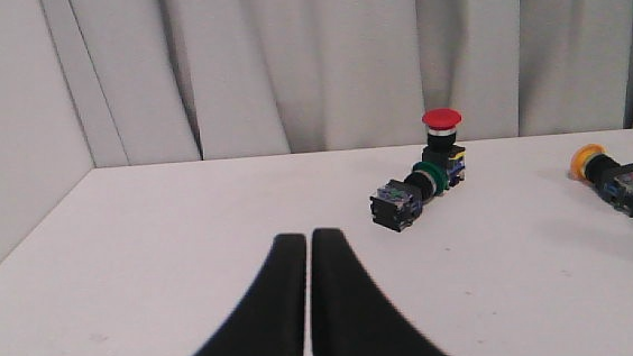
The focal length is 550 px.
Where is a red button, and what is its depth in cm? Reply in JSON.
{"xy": [442, 118], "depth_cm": 55.7}
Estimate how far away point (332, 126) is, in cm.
68.5
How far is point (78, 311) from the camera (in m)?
0.471
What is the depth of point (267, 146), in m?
0.700
